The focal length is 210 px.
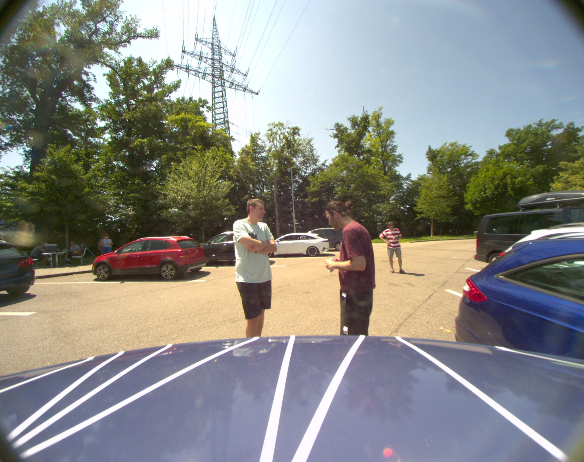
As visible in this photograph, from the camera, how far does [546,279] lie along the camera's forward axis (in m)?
1.37

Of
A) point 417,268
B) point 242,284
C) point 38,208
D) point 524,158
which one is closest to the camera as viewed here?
point 242,284

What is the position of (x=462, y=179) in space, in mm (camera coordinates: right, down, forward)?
(31869, -10056, 38619)

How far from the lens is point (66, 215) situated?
11861mm

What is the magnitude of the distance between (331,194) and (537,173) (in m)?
47.6

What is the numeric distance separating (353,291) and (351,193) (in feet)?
92.5

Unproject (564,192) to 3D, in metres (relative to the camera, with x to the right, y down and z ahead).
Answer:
(18.96, -2.86, 14.36)

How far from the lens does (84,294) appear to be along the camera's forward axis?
19.9 ft

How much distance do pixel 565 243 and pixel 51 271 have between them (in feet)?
54.2

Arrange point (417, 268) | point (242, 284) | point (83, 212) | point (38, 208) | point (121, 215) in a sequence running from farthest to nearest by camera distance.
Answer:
point (121, 215)
point (83, 212)
point (38, 208)
point (417, 268)
point (242, 284)

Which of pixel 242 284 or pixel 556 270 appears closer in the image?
pixel 556 270

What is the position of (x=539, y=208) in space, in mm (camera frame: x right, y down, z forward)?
(6951, -688, 5783)

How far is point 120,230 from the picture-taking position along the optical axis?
61.1ft

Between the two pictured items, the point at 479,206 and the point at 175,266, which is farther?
the point at 479,206

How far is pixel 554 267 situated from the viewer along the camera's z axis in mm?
1437

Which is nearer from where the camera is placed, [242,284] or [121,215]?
[242,284]

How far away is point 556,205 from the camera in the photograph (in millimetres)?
5454

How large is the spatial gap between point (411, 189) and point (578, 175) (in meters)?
22.0

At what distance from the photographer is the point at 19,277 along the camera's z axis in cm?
529

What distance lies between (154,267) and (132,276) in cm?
89

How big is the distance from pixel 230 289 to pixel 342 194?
81.9ft

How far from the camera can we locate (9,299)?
5.56m

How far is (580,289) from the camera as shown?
3.93 feet
